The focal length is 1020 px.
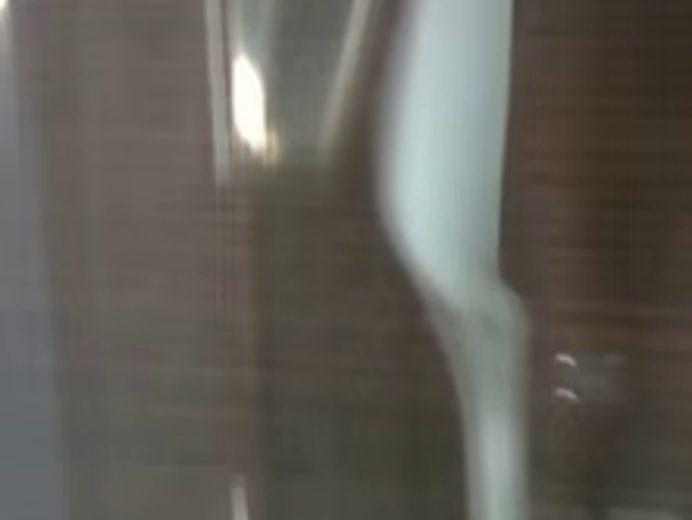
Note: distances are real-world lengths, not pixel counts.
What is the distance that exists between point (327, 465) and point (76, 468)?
0.044 m

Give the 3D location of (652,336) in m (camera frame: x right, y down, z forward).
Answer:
(0.044, 0.011, 0.142)

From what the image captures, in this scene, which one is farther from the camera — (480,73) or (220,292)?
(220,292)

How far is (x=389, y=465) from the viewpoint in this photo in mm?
159

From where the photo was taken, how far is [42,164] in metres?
0.169

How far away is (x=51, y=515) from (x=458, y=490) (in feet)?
0.237

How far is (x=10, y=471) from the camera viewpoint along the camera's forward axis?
0.601 ft

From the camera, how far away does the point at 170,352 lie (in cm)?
16.8

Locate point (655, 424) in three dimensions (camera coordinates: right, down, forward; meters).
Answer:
(0.046, 0.024, 0.144)

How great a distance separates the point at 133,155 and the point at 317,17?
0.119 feet

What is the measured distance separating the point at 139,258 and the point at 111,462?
0.036 meters

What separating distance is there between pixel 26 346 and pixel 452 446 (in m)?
0.072

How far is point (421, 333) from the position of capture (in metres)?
0.153

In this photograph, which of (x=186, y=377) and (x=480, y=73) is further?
(x=186, y=377)

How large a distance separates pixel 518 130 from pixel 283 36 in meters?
0.036

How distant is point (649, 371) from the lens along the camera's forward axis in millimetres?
143

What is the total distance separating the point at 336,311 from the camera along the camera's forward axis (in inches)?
6.19

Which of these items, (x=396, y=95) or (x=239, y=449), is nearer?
(x=396, y=95)

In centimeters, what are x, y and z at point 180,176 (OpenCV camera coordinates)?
(-2.4, -1.2, 16.1)

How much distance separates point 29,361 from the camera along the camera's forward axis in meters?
0.177

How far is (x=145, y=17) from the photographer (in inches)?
6.23
